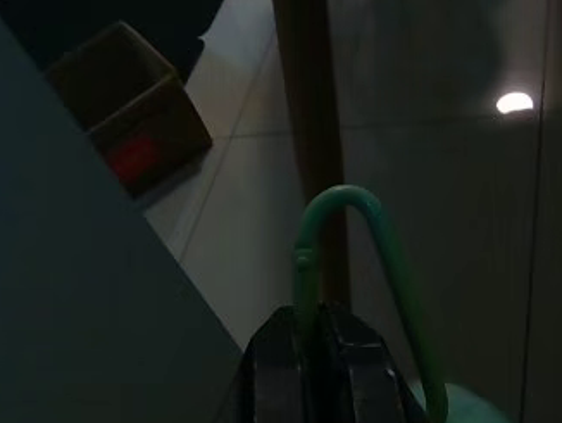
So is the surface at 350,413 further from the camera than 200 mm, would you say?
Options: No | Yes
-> No
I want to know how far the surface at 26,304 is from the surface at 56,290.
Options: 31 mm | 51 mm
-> 31 mm
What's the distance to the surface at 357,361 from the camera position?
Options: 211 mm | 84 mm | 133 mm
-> 84 mm
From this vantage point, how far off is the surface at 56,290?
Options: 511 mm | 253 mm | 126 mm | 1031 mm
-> 511 mm
